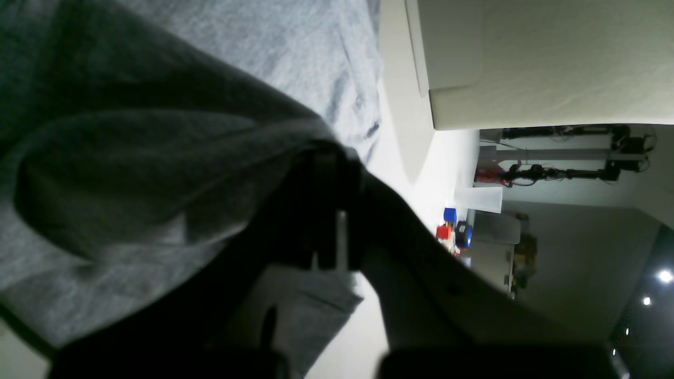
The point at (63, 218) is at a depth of 11 cm.
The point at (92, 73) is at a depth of 11 cm.
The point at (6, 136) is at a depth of 10 cm.
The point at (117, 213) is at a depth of 11 cm.
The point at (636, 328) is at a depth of 346 cm.
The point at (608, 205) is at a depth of 355 cm.
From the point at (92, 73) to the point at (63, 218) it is 6 cm.
